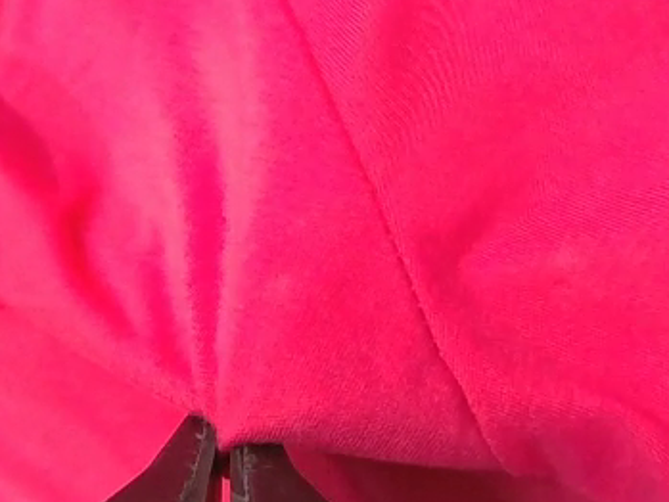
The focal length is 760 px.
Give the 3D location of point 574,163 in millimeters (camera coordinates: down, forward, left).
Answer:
(-14, 126, -38)

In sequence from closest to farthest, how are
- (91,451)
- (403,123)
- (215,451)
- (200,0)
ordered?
1. (215,451)
2. (403,123)
3. (200,0)
4. (91,451)

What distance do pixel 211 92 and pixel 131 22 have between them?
0.036 metres

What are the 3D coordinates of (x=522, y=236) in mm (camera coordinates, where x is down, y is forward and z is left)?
(-2, 127, -30)

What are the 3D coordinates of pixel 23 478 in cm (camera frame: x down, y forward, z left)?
(6.7, 21.1, 9.1)

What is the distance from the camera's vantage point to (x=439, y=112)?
132mm

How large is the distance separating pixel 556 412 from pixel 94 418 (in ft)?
0.414

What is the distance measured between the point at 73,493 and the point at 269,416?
10.4cm

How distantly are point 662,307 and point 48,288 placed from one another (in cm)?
11.6

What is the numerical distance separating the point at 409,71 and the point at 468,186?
0.073 feet

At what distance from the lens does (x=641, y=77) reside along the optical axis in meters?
0.123

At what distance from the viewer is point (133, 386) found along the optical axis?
0.616 ft

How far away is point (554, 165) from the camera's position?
127mm

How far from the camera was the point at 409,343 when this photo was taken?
5.05 inches

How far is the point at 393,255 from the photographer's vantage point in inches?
5.21

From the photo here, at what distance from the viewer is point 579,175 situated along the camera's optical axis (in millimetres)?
125

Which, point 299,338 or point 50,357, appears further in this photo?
point 50,357

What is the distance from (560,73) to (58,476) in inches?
6.44

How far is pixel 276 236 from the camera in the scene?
0.437 feet

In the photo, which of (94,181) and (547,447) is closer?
(547,447)

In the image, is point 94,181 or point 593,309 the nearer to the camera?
point 593,309

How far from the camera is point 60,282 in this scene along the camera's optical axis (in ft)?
0.509

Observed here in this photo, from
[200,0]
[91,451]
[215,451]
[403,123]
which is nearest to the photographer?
[215,451]
